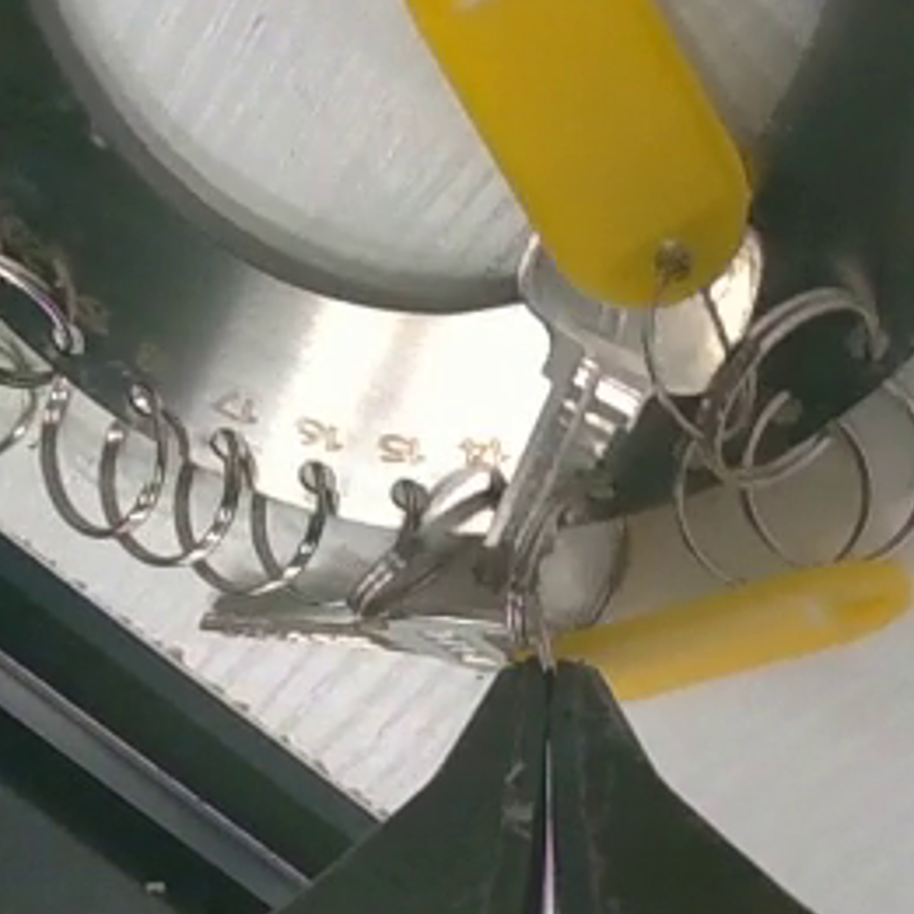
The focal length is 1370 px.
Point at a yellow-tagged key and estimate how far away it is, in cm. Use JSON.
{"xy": [544, 29], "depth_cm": 13.0}
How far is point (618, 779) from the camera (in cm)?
10.7
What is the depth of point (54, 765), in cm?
20.6
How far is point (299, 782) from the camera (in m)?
0.197
